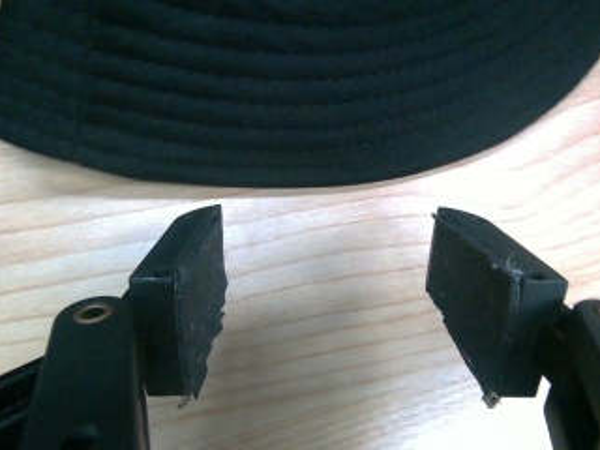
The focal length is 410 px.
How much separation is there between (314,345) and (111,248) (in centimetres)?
7.1

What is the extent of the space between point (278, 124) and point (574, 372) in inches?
4.05

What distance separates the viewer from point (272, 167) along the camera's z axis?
0.444 ft

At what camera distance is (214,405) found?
116 millimetres

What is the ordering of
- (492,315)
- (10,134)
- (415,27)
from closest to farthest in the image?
(492,315) < (10,134) < (415,27)

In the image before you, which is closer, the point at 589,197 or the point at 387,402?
the point at 387,402

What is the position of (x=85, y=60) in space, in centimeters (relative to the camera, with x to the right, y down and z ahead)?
(-6.3, -4.8, 11.7)

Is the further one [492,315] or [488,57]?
[488,57]

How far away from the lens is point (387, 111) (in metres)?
0.141

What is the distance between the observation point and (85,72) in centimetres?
11.8

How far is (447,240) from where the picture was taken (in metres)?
0.092

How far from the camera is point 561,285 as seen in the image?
0.230 feet

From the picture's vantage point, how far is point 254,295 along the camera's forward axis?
0.128 meters

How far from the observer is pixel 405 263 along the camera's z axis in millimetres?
136

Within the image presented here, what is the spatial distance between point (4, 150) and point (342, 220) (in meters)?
0.119

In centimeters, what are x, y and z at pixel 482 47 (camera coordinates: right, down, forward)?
(6.7, -6.5, 15.1)

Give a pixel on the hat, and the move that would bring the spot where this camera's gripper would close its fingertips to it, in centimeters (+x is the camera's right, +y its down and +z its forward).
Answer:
(297, 94), offset (-0.8, -5.0, 2.1)

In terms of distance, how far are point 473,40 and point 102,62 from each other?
0.420 ft
